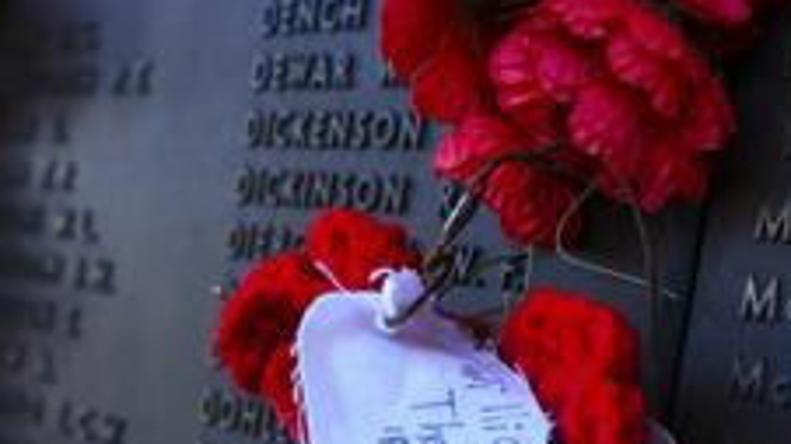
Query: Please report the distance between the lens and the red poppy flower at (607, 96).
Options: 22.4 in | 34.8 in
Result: 22.4 in
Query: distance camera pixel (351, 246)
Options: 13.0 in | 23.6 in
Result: 23.6 in
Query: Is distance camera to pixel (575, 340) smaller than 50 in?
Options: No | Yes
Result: Yes
